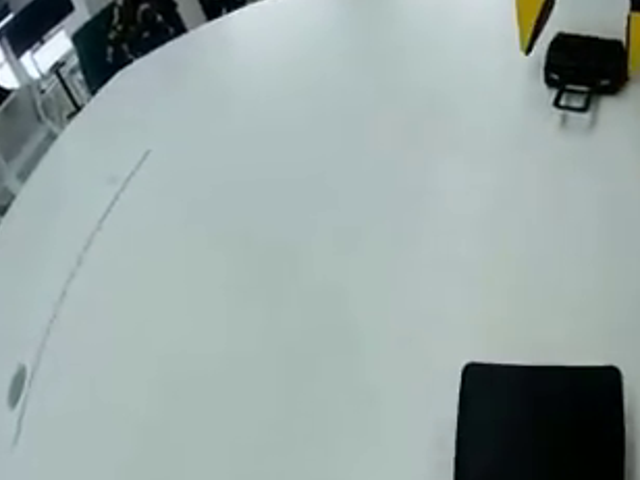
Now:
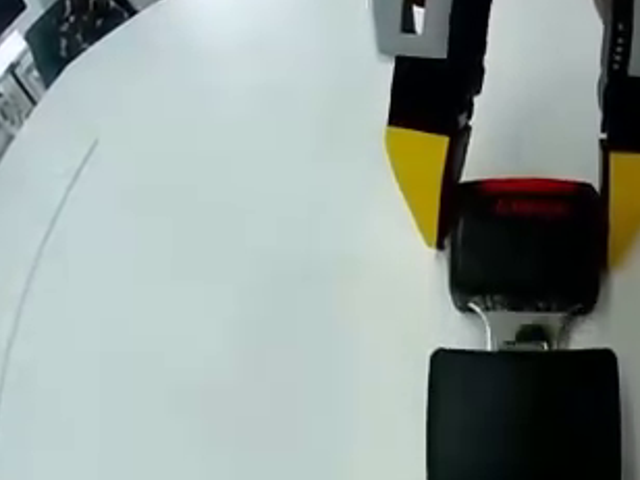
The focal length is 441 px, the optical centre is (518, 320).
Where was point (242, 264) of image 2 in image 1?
[286, 276]
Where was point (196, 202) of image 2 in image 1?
[242, 216]
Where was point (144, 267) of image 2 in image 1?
[187, 271]
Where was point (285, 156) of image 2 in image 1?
[331, 181]
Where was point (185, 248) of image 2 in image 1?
[230, 257]
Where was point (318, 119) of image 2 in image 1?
[363, 149]
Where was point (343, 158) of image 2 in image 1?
[386, 187]
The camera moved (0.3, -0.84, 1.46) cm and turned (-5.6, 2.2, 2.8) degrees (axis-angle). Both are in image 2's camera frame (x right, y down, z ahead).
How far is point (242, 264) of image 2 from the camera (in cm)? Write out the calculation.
Match in image 1: (286, 276)
Lens distortion: too large to triangulate
Estimated depth ≈ 16.1 cm
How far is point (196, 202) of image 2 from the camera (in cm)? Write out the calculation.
Match in image 1: (242, 216)
Lens distortion: too large to triangulate
Estimated depth ≈ 17.7 cm
